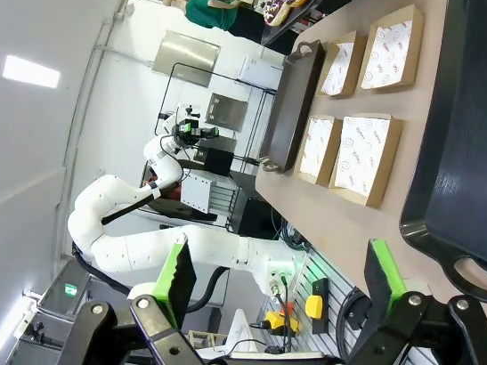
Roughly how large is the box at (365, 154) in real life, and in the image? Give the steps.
Real span ≈ 15.1 cm
Endpoints: (354, 202), (375, 113)
Span in the image = √((375 - 354)² + (202 - 113)²) = 91 px
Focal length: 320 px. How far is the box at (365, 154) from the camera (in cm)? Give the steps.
Depth = focal length × real span / span in the image = 320 × 15.1 / 91 = 53.1 cm
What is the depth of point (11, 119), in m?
1.956
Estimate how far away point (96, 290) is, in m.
3.548
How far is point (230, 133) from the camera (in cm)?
432.1
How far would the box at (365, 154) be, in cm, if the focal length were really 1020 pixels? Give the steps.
Depth = focal length × real span / span in the image = 1020 × 15.1 / 91 = 169.3 cm
